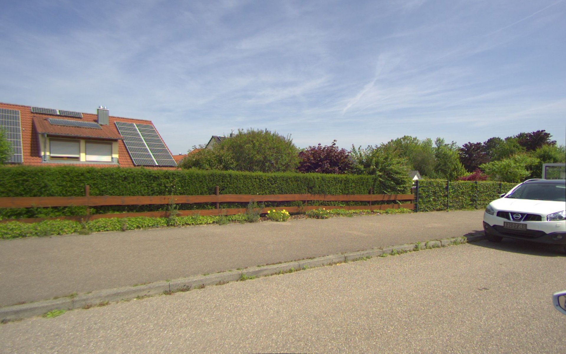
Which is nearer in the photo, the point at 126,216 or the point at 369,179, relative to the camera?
the point at 126,216

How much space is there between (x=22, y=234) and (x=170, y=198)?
2.77m

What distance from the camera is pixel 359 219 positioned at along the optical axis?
8.91 m

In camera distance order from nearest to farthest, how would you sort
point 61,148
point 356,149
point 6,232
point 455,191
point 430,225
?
point 6,232
point 430,225
point 356,149
point 455,191
point 61,148

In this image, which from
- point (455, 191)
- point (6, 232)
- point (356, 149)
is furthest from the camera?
point (455, 191)

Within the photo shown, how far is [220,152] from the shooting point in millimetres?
9306

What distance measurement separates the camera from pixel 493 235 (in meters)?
7.42

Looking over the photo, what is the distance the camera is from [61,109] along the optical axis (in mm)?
21753

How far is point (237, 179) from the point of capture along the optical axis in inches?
324

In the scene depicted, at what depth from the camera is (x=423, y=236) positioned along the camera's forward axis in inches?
275

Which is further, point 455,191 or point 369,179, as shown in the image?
point 455,191

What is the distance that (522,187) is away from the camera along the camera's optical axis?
27.8 feet

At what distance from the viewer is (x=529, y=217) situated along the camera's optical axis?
5.99m

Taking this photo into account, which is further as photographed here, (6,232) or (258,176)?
(258,176)

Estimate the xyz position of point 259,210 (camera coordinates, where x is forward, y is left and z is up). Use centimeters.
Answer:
(855, 75, -89)

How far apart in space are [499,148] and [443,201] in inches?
2324

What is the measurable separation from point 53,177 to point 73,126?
52.2 feet

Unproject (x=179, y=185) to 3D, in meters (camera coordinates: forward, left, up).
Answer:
(7.41, 2.70, -0.17)

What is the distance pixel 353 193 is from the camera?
1059cm

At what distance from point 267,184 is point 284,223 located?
1.49m

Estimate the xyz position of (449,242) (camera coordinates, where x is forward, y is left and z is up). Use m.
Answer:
(7.07, -4.00, -1.47)

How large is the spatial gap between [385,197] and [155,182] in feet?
27.4

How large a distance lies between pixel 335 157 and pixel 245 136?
4.30 metres
